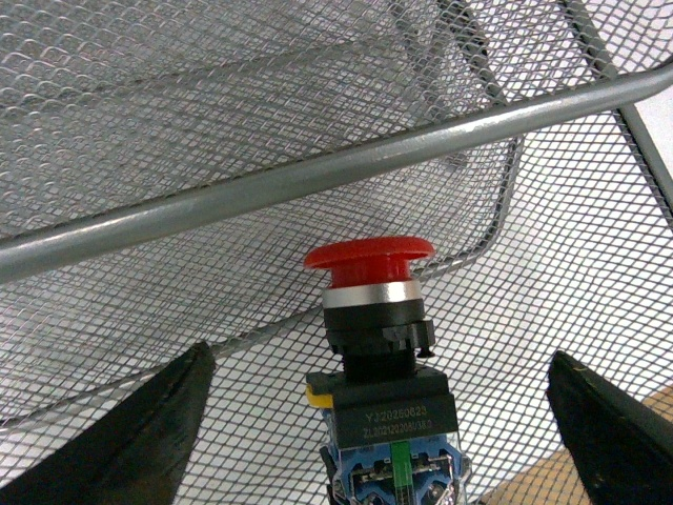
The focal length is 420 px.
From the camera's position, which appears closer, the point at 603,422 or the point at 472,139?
the point at 603,422

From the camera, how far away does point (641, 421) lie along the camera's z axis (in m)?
0.075

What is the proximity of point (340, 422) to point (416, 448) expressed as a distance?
22 millimetres

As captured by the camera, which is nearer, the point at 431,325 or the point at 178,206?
the point at 178,206

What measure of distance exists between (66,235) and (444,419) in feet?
0.335

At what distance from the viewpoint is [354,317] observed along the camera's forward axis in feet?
0.380

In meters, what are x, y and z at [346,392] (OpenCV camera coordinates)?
(0.003, 0.035, 0.110)

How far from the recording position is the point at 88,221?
9.4 cm

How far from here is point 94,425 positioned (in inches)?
2.84

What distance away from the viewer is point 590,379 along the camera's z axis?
0.087 metres

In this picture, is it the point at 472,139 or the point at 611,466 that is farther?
the point at 472,139

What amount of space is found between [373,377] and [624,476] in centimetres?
5.8

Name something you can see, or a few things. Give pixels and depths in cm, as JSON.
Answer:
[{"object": "red mushroom-capped push-button switch", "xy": [379, 317], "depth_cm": 11.4}]

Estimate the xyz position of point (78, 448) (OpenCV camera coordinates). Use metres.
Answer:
(-0.041, 0.030, 0.067)

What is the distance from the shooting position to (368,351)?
0.114 m

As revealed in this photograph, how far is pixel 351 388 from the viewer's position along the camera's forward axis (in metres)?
0.111

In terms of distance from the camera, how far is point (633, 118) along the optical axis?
14.4 cm
